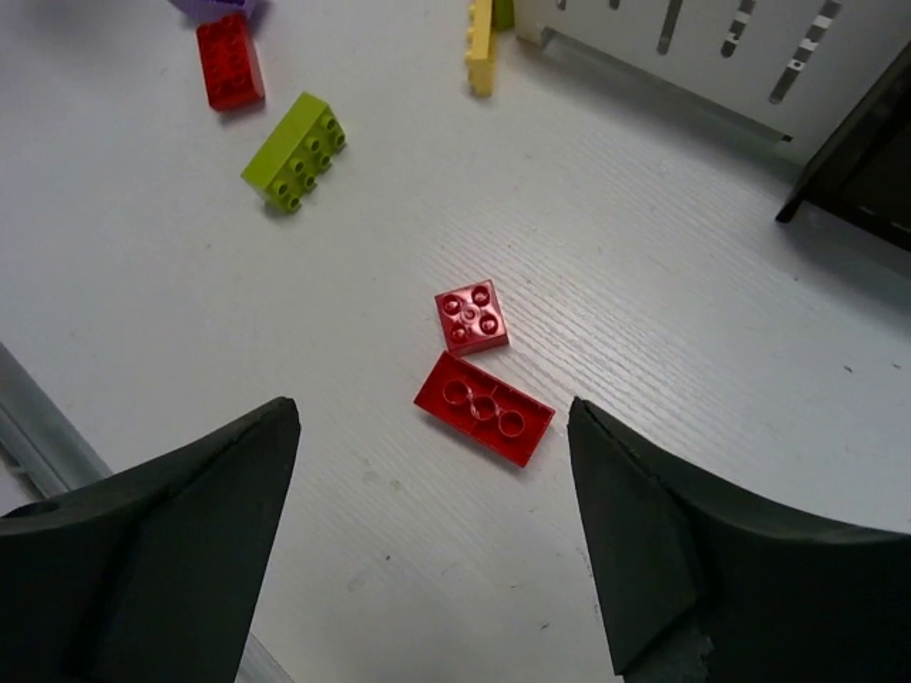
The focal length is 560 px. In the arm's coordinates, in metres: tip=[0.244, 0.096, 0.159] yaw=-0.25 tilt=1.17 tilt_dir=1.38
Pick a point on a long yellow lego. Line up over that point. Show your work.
Long yellow lego: at (481, 39)
Going straight down, the gripper lands at: (484, 459)
Error right in the image ≈ 0.005 m
Error up in the image ≈ 0.232 m
Image right, in the arm's axes = (cos(yaw), sin(yaw)) = (cos(-0.25), sin(-0.25)) = (0.969, -0.247)
Image up, in the arm's axes = (-sin(yaw), cos(yaw)) = (0.247, 0.969)
Move = error right × image right + error up × image up = 0.005 × (0.969, -0.247) + 0.232 × (0.247, 0.969) = (0.062, 0.224) m
New position = tip + move = (0.244, 0.096) + (0.062, 0.224) = (0.306, 0.320) m
Length of the move = √(0.062² + 0.224²) = 0.232 m
Lined up before the move (within 0.02 m)? 0.232 ≥ 0.02, so no
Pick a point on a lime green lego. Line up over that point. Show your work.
Lime green lego: at (299, 150)
Going straight down, the gripper lands at: (484, 459)
Error right in the image ≈ -0.102 m
Error up in the image ≈ 0.174 m
Image right, in the arm's axes = (cos(yaw), sin(yaw)) = (cos(-0.25), sin(-0.25)) = (0.969, -0.247)
Image up, in the arm's axes = (-sin(yaw), cos(yaw)) = (0.247, 0.969)
Move = error right × image right + error up × image up = -0.102 × (0.969, -0.247) + 0.174 × (0.247, 0.969) = (-0.056, 0.194) m
New position = tip + move = (0.244, 0.096) + (-0.056, 0.194) = (0.188, 0.290) m
Length of the move = √((-0.056)² + 0.194²) = 0.202 m
Lined up before the move (within 0.02 m)? 0.202 ≥ 0.02, so no
